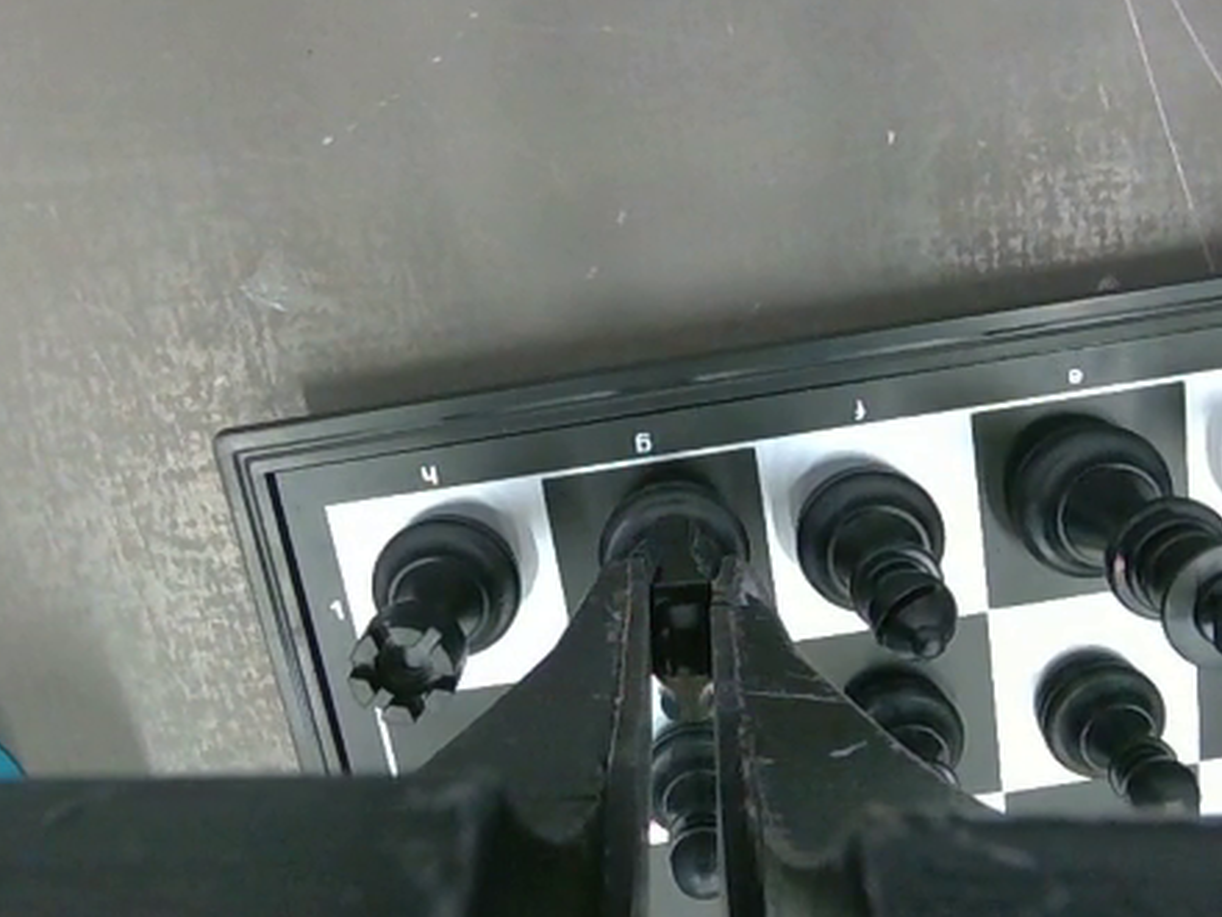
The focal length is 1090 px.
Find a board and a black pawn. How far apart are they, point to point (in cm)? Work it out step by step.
Board: at (928, 401), depth ~ 17.6 cm
Black pawn: at (1101, 712), depth ~ 18.1 cm
Difference across the image ~ 6.0 cm
Depth difference = 18.1 - 17.6 = 0.5 cm
Total distance = sqrt(difference across the image**2 + depth difference**2) = sqrt(6.0**2 + 0.5**2) = 6.0 cm
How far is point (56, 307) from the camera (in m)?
0.190
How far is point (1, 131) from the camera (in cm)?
18.2
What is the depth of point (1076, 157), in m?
0.187
